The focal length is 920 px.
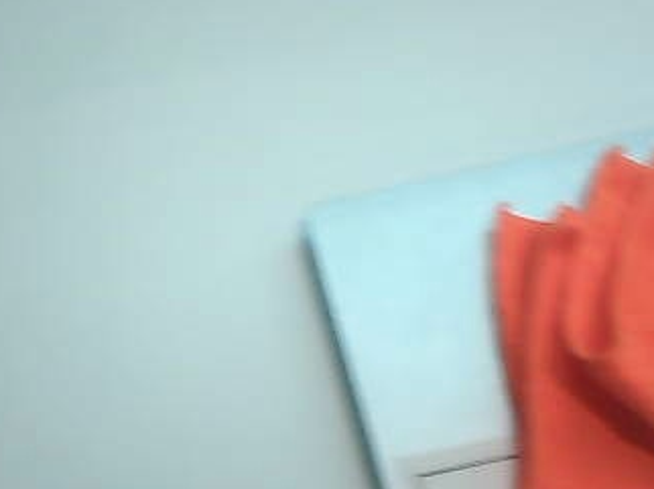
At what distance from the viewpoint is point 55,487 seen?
1.407 feet

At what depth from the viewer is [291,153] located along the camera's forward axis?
1.653ft

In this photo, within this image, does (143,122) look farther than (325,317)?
Yes

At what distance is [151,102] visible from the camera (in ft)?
1.697

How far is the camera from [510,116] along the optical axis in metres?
0.513

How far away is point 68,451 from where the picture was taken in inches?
17.18

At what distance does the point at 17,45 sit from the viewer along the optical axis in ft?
1.752

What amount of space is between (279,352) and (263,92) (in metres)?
0.154

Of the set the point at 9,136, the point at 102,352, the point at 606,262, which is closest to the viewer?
the point at 606,262

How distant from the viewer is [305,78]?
524 millimetres

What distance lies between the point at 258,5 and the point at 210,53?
0.044 meters

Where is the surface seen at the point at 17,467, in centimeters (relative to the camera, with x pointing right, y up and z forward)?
(-14.8, -10.7, 43.3)

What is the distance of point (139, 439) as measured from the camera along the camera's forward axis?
43.9cm

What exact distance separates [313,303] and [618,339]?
0.488 feet

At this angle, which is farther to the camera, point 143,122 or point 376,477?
point 143,122

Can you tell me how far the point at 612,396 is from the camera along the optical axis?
0.409 m

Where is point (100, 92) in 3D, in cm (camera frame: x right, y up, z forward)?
(-13.0, 8.8, 52.0)

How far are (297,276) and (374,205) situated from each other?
54mm

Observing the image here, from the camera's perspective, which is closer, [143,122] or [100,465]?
[100,465]

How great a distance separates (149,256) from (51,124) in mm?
103

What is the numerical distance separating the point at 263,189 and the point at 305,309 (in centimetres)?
7.2

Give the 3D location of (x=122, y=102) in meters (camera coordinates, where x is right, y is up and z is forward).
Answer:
(-0.117, 0.081, 0.517)

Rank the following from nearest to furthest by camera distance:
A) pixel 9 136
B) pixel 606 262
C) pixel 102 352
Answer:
pixel 606 262
pixel 102 352
pixel 9 136
